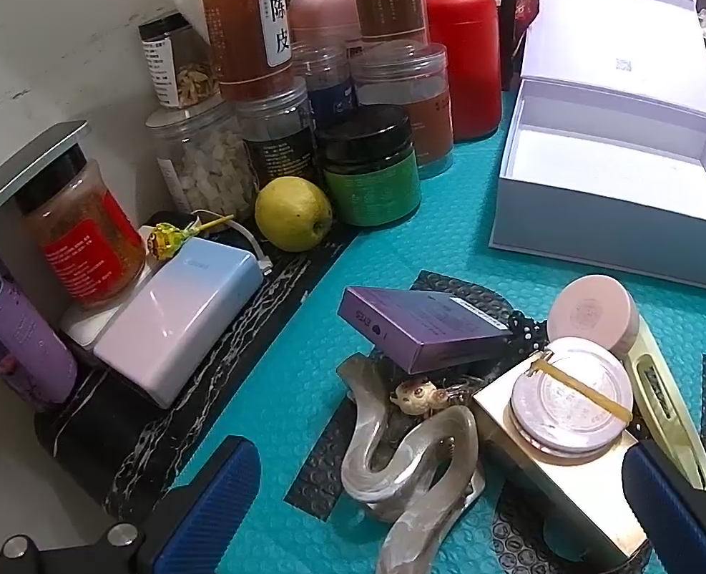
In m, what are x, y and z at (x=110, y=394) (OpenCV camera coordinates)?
(-0.174, 0.070, 0.269)

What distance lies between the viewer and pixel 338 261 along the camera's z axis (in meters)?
0.319

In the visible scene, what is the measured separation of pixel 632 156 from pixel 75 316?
1.730 feet

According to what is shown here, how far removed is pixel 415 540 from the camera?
0.147 meters

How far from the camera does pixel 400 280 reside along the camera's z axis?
295 millimetres

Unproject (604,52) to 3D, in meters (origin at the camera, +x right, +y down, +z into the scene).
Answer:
(0.262, -0.268, 0.377)

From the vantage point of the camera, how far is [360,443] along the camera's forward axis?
0.179 m

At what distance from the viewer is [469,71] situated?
0.372m

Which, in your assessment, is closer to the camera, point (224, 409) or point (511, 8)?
point (224, 409)

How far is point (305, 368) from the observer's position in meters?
0.255

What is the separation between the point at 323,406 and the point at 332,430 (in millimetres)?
16

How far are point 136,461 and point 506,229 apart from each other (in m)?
0.286

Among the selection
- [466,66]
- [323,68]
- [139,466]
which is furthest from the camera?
[466,66]

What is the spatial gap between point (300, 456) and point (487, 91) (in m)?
0.369

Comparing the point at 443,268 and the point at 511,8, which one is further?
the point at 511,8

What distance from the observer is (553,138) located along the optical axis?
1.338 feet

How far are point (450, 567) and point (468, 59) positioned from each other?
40.0cm

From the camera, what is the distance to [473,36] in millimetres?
350

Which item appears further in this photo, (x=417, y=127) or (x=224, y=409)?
(x=417, y=127)

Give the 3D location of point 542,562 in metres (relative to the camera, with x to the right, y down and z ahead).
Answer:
(0.079, 0.122, 0.152)

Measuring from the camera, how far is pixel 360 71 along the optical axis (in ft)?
1.101

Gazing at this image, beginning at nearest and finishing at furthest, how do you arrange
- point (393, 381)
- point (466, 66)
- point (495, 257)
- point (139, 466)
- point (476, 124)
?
point (393, 381) → point (139, 466) → point (495, 257) → point (466, 66) → point (476, 124)

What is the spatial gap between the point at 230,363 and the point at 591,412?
211mm
